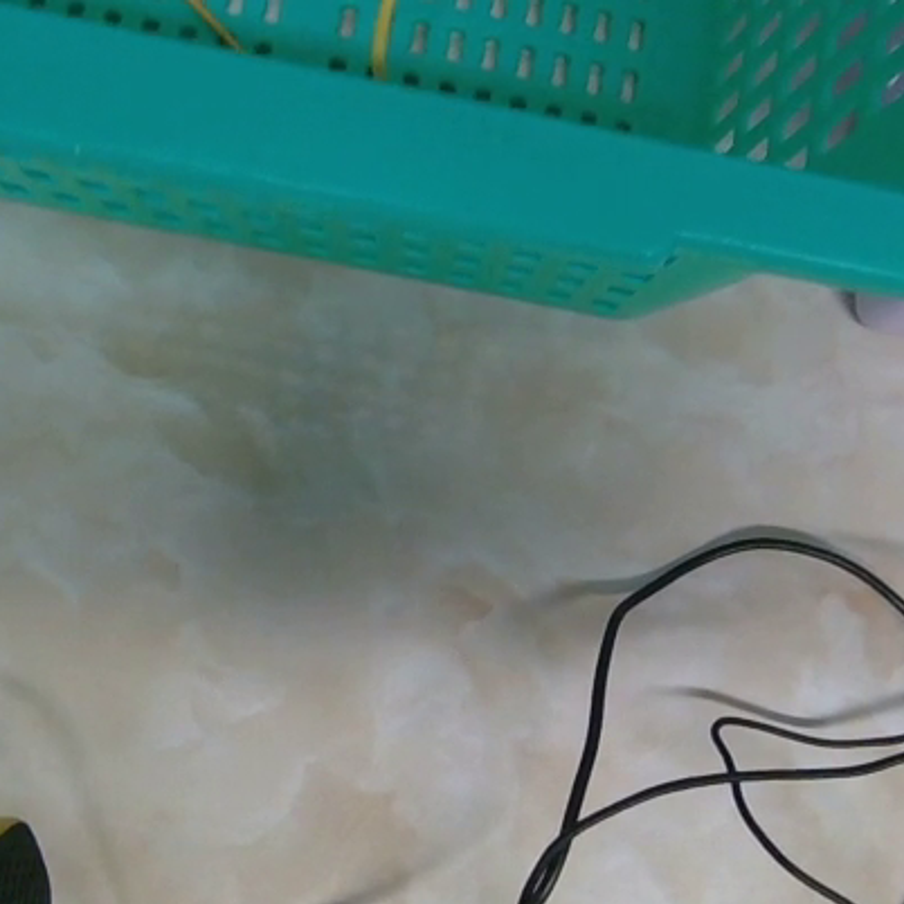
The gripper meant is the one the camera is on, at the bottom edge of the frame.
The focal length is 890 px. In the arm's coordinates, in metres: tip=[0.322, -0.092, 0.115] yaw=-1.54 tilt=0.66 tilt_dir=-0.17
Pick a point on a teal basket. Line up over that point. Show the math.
Teal basket: at (588, 156)
Going straight down, the gripper lands at: (409, 789)
Error right in the picture ≈ 0.010 m
Error up in the picture ≈ 0.081 m
Picture right, in the arm's axes = (cos(yaw), sin(yaw)) = (cos(-1.54), sin(-1.54)) = (0.031, -1.000)
Picture up, in the arm's axes = (-sin(yaw), cos(yaw)) = (1.000, 0.031)
Move = error right × picture right + error up × picture up = 0.010 × (0.031, -1.000) + 0.081 × (1.000, 0.031) = (0.081, -0.007) m
Goal = tip + move = (0.322, -0.092) + (0.081, -0.007) = (0.403, -0.099) m
Distance to move = √(0.081² + (-0.007)²) = 0.081 m
Lined up already (within 0.02 m)? 0.081 ≥ 0.02, so no
